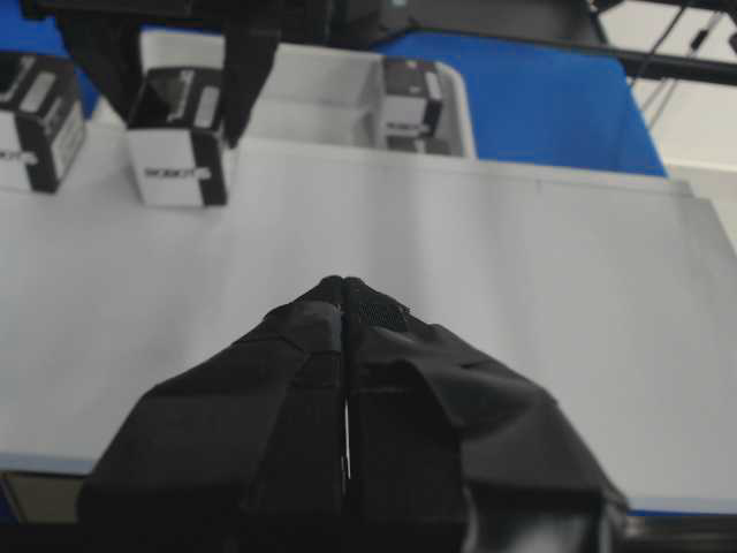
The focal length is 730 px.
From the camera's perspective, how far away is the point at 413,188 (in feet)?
1.510

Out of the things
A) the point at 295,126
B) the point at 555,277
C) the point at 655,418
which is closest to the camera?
the point at 655,418

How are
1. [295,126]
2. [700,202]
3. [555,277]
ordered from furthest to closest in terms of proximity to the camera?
1. [295,126]
2. [700,202]
3. [555,277]

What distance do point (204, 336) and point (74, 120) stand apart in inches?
6.28

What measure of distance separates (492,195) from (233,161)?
16.3 centimetres

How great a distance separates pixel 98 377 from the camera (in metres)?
0.342

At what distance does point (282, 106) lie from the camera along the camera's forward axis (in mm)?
621

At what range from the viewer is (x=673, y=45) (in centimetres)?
152.3

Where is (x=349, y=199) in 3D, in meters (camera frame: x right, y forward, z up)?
(-0.003, 0.446, 0.044)

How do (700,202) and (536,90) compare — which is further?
(536,90)

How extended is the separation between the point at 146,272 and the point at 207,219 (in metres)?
0.051

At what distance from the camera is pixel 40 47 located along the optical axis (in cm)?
63.1

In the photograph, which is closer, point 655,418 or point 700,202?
point 655,418

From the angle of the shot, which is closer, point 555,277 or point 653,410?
point 653,410

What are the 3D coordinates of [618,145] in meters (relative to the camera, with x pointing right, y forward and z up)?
(0.230, 0.638, 0.110)

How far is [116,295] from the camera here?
37.5 cm

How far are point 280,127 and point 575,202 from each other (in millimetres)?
251

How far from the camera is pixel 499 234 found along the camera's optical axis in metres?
0.443

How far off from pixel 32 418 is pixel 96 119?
0.269 meters

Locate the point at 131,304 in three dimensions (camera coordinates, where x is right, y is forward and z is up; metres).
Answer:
(-0.113, 0.372, -0.017)

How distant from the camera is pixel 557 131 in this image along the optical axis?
0.640 m

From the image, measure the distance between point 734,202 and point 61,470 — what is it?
77.72 inches

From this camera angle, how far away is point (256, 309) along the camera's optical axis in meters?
0.381
